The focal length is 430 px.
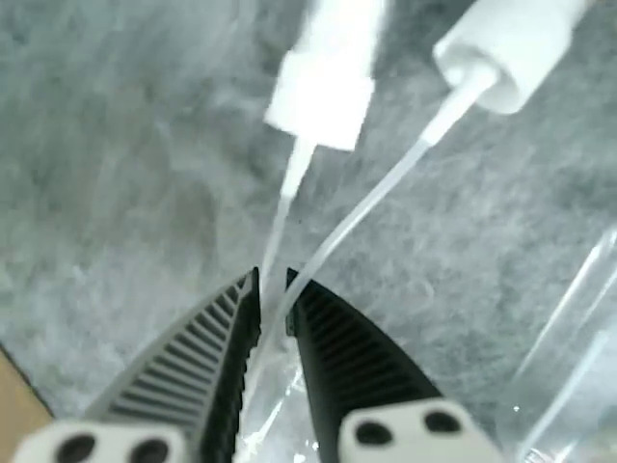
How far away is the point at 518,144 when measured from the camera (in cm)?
12.3

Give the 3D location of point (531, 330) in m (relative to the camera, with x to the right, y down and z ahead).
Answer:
(0.082, 0.034, 0.158)

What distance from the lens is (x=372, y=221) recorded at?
133 millimetres

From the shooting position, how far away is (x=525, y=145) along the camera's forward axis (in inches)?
4.84

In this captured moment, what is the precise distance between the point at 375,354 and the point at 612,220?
0.316ft

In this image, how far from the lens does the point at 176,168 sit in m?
0.122

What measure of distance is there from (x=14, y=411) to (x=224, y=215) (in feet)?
0.376

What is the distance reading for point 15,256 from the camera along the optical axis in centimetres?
13.4

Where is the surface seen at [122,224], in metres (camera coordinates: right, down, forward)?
(-0.055, -0.003, 0.130)

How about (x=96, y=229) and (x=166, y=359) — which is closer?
(x=166, y=359)

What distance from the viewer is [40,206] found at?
12.6 cm

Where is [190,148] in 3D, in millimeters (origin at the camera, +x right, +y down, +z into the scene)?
(-32, -24, 119)

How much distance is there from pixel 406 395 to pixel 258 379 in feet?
0.302

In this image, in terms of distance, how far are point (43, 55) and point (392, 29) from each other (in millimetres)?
86

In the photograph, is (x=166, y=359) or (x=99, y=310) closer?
(x=166, y=359)

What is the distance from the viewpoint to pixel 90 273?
0.139m

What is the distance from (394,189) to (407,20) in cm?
4.4

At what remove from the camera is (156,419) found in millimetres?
80

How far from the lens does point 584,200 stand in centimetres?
13.3

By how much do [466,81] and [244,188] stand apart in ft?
0.215
